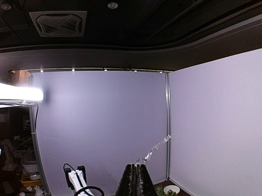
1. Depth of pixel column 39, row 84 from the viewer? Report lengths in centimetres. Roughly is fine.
Approximately 76 centimetres.
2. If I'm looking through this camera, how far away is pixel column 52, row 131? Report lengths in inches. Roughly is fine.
Approximately 31 inches.
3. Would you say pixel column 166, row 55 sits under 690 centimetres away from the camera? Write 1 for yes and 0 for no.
1
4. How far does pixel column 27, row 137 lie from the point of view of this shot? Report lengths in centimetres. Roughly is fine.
Approximately 80 centimetres.
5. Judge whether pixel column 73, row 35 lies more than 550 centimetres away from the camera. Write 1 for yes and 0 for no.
0
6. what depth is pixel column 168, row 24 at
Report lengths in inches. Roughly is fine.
Approximately 97 inches.
